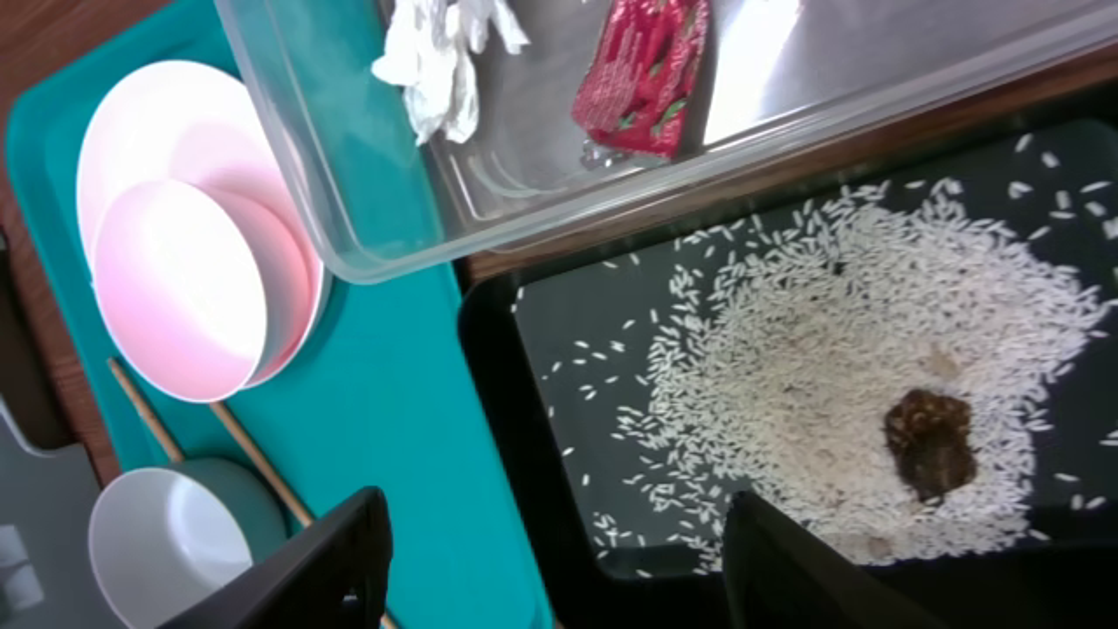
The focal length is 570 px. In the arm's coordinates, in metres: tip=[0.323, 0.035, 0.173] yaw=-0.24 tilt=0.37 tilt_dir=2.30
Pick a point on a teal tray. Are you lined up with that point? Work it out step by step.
Teal tray: at (367, 418)
Where the gripper would land: (675, 307)
Offset right in the image ≈ -0.175 m
Offset up in the image ≈ -0.081 m
Image right, in the arm's axes = (cos(yaw), sin(yaw)) = (cos(-0.24), sin(-0.24)) = (0.971, -0.238)
Image up, in the arm's axes = (-sin(yaw), cos(yaw)) = (0.238, 0.971)
Move = offset right × image right + offset up × image up = -0.175 × (0.971, -0.238) + (-0.081) × (0.238, 0.971) = (-0.189, -0.037) m
New position = tip + move = (0.323, 0.035) + (-0.189, -0.037) = (0.134, -0.002) m
Length of the move = √((-0.189)² + (-0.037)²) = 0.193 m
Lined up (within 0.02 m)? 0.193 ≥ 0.02, so no
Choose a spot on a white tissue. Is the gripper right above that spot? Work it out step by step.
White tissue: at (437, 32)
Where the gripper would land: (675, 307)
Offset right in the image ≈ -0.097 m
Offset up in the image ≈ 0.115 m
Image right, in the arm's axes = (cos(yaw), sin(yaw)) = (cos(-0.24), sin(-0.24)) = (0.971, -0.238)
Image up, in the arm's axes = (-sin(yaw), cos(yaw)) = (0.238, 0.971)
Move = offset right × image right + offset up × image up = -0.097 × (0.971, -0.238) + 0.115 × (0.238, 0.971) = (-0.067, 0.135) m
New position = tip + move = (0.323, 0.035) + (-0.067, 0.135) = (0.256, 0.170) m
Length of the move = √((-0.067)² + 0.135²) = 0.151 m
Lined up (within 0.02 m)? 0.151 ≥ 0.02, so no
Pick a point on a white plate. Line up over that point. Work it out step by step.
White plate: at (177, 130)
Where the gripper would land: (675, 307)
Offset right in the image ≈ -0.290 m
Offset up in the image ≈ 0.086 m
Image right, in the arm's axes = (cos(yaw), sin(yaw)) = (cos(-0.24), sin(-0.24)) = (0.971, -0.238)
Image up, in the arm's axes = (-sin(yaw), cos(yaw)) = (0.238, 0.971)
Move = offset right × image right + offset up × image up = -0.290 × (0.971, -0.238) + 0.086 × (0.238, 0.971) = (-0.261, 0.153) m
New position = tip + move = (0.323, 0.035) + (-0.261, 0.153) = (0.062, 0.188) m
Length of the move = √((-0.261)² + 0.153²) = 0.303 m
Lined up before the move (within 0.02 m)? 0.303 ≥ 0.02, so no
